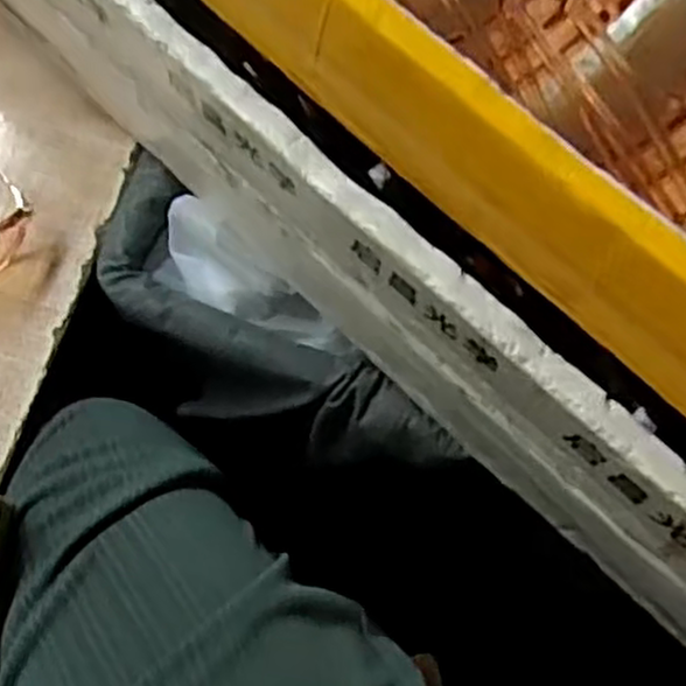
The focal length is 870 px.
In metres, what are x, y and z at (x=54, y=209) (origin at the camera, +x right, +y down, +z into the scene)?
(-0.187, -0.085, 0.552)

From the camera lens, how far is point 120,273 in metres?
0.53

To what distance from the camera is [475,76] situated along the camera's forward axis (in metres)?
0.31

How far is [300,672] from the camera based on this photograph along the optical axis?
1.400 ft

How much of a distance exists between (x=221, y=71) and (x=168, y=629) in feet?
0.87

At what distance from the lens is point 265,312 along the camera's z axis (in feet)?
1.83

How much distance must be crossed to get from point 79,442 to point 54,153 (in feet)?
0.67

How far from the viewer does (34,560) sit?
441 mm

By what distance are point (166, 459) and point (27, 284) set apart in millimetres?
139

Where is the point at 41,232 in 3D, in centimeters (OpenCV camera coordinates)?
(-19.2, -7.0, 54.1)

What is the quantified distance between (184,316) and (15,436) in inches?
4.83

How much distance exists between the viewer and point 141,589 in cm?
42.8

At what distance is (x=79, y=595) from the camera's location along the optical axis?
1.397ft

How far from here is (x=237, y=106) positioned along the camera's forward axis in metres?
0.40

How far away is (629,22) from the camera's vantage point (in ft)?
1.21

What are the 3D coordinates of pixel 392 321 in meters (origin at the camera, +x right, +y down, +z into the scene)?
(0.023, -0.010, 0.453)
